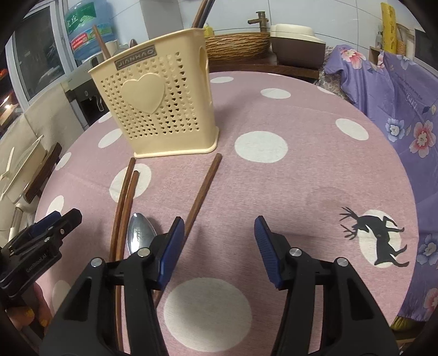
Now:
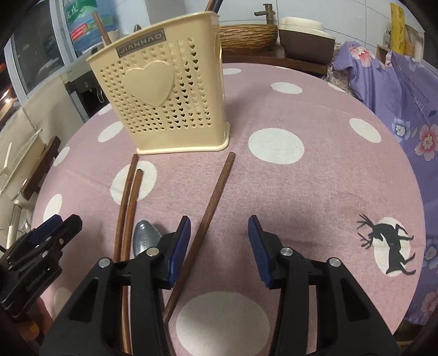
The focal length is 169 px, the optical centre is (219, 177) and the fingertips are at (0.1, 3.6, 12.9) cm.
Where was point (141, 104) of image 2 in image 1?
[137, 111]
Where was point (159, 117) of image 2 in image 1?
[153, 123]
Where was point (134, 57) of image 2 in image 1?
[130, 70]
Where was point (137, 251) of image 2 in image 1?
[131, 243]
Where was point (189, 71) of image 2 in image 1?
[178, 82]
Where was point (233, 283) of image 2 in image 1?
[217, 270]
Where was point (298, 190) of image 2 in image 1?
[279, 186]
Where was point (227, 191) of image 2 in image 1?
[213, 188]
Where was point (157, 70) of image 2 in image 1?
[150, 82]
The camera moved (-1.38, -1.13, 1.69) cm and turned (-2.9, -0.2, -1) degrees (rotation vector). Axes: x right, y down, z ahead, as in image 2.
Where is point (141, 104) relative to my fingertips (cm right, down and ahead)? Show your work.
Match in image 1: (137, 111)
Lens distortion: too large to triangulate
Estimated depth: about 15.7 cm
Right of the camera: about -8.4 cm
Down from the camera: about -7.9 cm
From the fingertips = (right, down, depth) - fingertips = (-8.4, -7.9, 15.7) - (0.1, 3.6, 12.9) = (-8.5, -11.5, 2.8) cm
Between the fingers? no
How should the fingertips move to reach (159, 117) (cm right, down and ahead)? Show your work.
Match in image 1: (153, 123)
Lens distortion: small
Corrected for the turn = (153, 123) rotated by (2.9, 0.2, 1) degrees = (154, 112)
Disparity in x = 154 - 159 = -5 px, too small to triangulate
Estimated depth: about 17.2 cm
Right of the camera: about -6.7 cm
Down from the camera: about -6.7 cm
From the fingertips = (right, down, depth) - fingertips = (-6.7, -6.7, 17.2) - (0.1, 3.6, 12.9) = (-6.8, -10.3, 4.3) cm
Between the fingers? no
